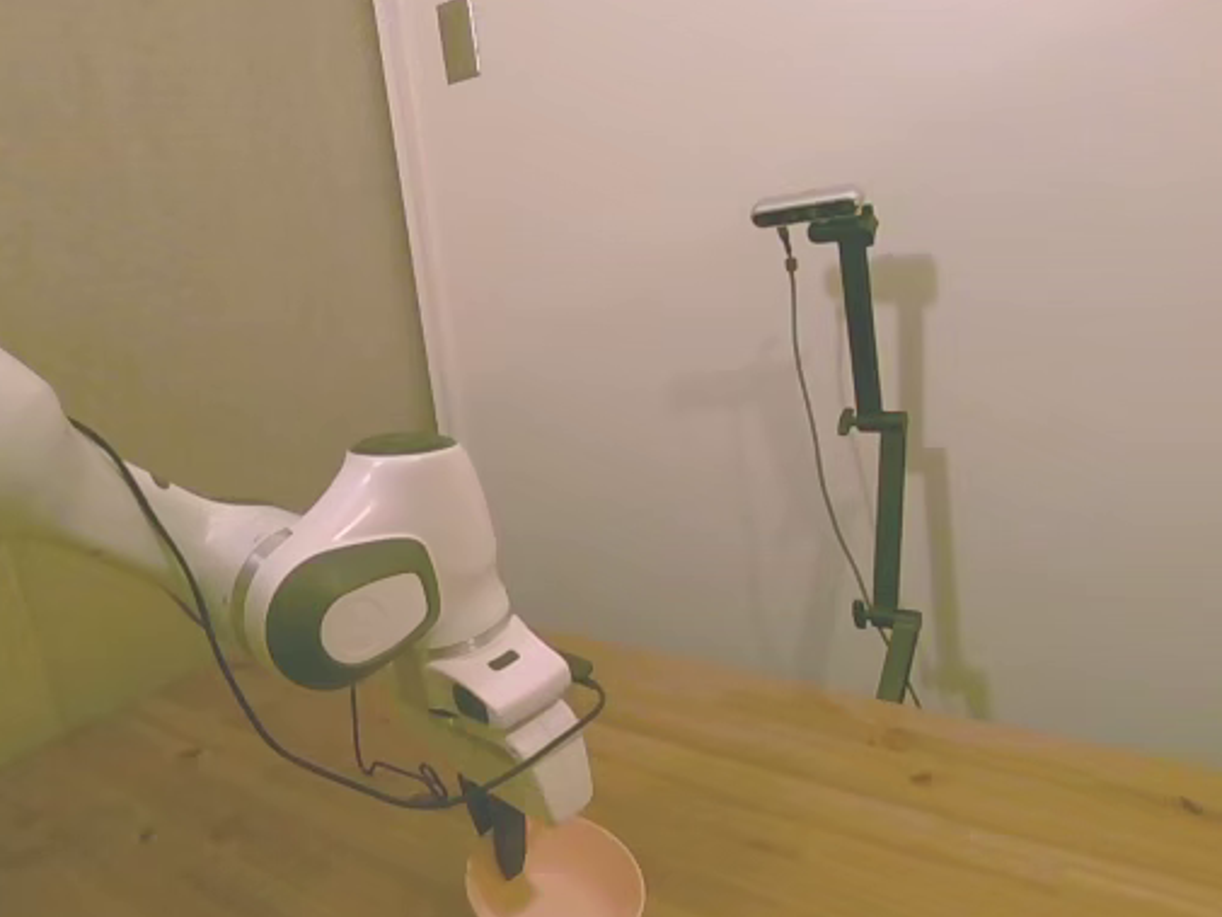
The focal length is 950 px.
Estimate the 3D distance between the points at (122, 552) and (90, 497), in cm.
4.3
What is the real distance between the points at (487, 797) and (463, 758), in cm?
3.6
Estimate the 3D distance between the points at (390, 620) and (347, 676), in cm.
4.0
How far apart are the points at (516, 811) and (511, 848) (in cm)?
3.2
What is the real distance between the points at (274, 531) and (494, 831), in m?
0.285
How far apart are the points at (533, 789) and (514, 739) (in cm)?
4.3
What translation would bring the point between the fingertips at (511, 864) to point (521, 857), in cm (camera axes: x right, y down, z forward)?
0.7, -0.9, -0.8
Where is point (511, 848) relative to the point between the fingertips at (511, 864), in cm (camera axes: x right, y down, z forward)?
0.0, -2.0, -1.9
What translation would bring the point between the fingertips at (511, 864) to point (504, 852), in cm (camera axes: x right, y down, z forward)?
-0.5, -1.8, -2.4
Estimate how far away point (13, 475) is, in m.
0.430
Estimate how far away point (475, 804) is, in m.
0.704
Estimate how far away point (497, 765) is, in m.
0.635
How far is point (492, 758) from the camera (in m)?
0.637
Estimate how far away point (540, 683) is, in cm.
59.6
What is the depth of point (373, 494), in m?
0.570
